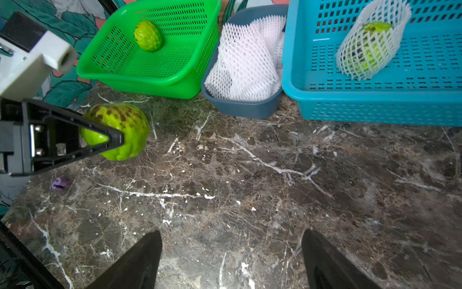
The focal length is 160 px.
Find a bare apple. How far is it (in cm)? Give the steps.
Pixel: (148, 36)
Edges: (137, 43), (160, 29)
Size in pixels = √((160 − 137)² + (43 − 29)²) = 27 px
Real size ≈ 7.8 cm
Distance = focal length × real size / size in pixels = 160 × 7.8 / 27 = 46.2 cm
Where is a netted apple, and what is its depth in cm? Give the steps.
Pixel: (367, 50)
Edges: (353, 24), (397, 51)
Size in pixels = √((397 − 353)² + (51 − 24)²) = 52 px
Real size ≈ 7.8 cm
Distance = focal length × real size / size in pixels = 160 × 7.8 / 52 = 24.0 cm
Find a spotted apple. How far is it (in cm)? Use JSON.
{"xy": [127, 120], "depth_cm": 20.2}
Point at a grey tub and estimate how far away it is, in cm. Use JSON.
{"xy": [245, 110], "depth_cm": 30.5}
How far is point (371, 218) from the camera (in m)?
0.232
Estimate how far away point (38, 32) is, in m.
0.168
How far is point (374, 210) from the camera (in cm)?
23.4
